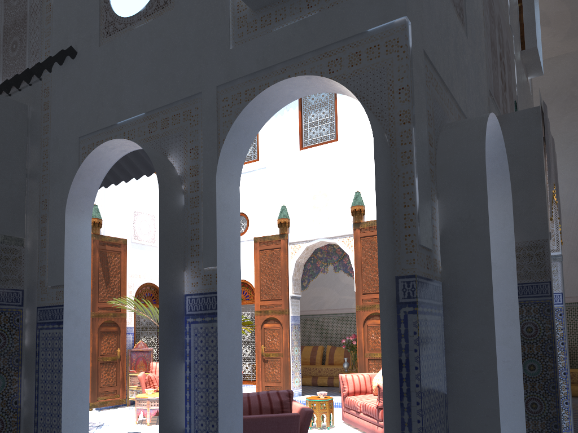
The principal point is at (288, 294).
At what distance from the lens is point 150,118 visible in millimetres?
2345

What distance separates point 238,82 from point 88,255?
45.3 inches

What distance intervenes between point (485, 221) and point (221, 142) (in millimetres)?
1113

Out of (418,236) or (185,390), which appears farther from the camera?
(185,390)

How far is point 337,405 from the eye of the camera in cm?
681

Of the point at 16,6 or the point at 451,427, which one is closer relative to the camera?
the point at 451,427

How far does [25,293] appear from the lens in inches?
112

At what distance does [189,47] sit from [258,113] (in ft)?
2.02

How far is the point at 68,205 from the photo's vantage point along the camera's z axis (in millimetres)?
2422

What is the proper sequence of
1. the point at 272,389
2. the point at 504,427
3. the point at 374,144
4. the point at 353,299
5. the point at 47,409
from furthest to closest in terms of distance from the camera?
the point at 353,299, the point at 272,389, the point at 47,409, the point at 504,427, the point at 374,144

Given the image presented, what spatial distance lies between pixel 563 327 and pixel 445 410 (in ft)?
8.54

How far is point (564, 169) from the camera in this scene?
756 cm

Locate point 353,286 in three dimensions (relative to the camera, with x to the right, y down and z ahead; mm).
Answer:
(1219, -148, 9326)

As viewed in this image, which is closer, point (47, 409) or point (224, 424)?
point (224, 424)

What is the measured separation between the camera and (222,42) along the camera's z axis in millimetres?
2121

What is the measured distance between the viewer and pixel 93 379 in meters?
6.95

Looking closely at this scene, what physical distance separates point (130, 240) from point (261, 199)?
84.4 inches

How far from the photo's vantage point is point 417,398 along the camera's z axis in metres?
1.59

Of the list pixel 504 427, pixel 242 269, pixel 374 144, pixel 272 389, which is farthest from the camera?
pixel 242 269

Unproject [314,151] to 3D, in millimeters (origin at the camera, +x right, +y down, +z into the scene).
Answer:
(377, -2095, 7256)

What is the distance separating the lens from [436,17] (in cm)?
204

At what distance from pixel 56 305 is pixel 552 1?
23.5 ft

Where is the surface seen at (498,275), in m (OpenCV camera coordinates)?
(1.01, -0.09, 2.38)
